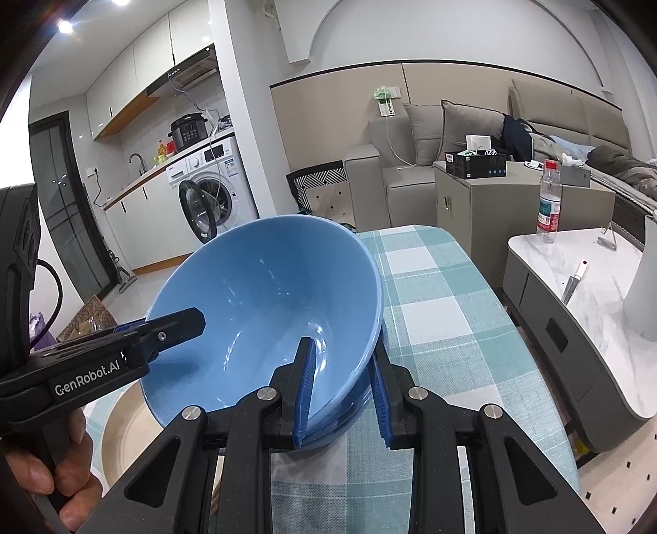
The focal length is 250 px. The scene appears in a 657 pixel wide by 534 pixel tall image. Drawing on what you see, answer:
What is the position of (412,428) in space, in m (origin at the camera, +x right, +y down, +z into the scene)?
(0.022, 0.043, 0.065)

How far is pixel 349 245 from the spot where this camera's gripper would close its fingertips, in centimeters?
7.1

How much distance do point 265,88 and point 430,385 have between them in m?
2.079

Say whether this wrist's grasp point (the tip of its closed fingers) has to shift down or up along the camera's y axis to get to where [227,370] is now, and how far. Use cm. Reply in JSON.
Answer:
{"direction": "down", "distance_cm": 3.2}

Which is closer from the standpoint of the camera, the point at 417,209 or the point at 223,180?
the point at 417,209

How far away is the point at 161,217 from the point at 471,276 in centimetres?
225.5

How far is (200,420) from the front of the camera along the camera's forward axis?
6.0 cm

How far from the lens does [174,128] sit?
4.164 ft

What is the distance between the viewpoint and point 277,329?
208 millimetres

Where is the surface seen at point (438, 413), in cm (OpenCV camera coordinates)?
(3.0, 3.9, 6.5)

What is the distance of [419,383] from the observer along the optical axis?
231 millimetres

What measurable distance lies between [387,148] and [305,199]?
808 mm

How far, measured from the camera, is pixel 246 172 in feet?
4.694

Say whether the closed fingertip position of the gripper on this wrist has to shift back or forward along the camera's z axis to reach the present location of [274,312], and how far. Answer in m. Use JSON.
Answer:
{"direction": "forward", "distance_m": 0.083}

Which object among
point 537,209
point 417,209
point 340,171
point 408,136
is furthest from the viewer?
point 340,171

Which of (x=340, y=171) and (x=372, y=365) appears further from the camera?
(x=340, y=171)

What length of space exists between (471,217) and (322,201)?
1.582 m

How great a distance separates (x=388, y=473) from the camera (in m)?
0.162

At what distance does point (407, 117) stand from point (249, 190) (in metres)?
1.215

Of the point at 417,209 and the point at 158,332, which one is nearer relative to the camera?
the point at 158,332

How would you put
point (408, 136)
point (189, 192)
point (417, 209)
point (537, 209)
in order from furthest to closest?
point (408, 136) > point (189, 192) > point (417, 209) > point (537, 209)

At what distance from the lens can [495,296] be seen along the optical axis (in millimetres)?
301

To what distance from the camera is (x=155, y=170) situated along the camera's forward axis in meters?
1.442

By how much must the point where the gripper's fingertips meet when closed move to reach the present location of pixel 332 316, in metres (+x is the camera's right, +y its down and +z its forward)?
(-0.007, -0.013, 0.054)

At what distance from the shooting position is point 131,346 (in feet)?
0.247

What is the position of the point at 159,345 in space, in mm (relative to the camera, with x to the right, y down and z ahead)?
(-100, 34, 110)

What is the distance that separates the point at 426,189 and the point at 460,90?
1.165 m
